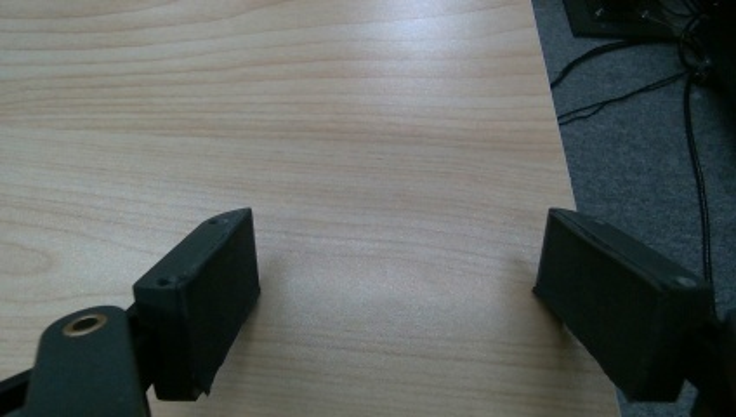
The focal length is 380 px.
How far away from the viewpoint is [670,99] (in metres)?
1.108

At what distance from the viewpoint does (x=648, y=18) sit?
50.66 inches

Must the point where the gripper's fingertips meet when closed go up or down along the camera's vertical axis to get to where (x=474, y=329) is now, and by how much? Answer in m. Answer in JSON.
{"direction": "down", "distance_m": 0.025}

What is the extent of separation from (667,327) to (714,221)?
1164 mm

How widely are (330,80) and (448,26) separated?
0.057 metres

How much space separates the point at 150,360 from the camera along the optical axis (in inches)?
2.37

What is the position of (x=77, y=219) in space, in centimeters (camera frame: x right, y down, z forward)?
(-8.8, 0.4, 11.3)

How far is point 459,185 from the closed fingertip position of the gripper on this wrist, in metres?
0.026

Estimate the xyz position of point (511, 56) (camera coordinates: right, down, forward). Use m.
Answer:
(0.057, -0.060, 0.149)

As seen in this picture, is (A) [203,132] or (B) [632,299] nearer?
(B) [632,299]

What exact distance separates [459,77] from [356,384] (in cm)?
11.2

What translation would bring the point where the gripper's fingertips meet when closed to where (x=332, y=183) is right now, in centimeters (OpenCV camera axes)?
(-2.0, -1.4, 0.7)

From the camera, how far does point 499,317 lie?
0.329 ft

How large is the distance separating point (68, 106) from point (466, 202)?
14.4cm

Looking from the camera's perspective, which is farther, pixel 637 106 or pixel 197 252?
pixel 637 106

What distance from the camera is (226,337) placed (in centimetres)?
7.3

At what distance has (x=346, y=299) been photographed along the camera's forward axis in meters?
0.102

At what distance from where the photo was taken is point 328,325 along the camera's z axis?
99mm

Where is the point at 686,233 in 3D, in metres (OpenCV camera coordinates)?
(0.763, 0.061, 0.894)

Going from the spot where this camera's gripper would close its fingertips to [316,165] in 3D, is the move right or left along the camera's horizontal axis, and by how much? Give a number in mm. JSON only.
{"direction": "left", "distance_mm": 25}

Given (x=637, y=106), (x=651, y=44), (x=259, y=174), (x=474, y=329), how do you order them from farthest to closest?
(x=651, y=44) → (x=637, y=106) → (x=259, y=174) → (x=474, y=329)

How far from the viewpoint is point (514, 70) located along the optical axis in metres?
0.145

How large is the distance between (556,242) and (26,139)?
167mm

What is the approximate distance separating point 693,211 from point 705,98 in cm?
43.0

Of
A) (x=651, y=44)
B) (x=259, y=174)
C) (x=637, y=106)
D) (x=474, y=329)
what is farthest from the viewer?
(x=651, y=44)

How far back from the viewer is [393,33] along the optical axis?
0.155 m

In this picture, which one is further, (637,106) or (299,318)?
(637,106)
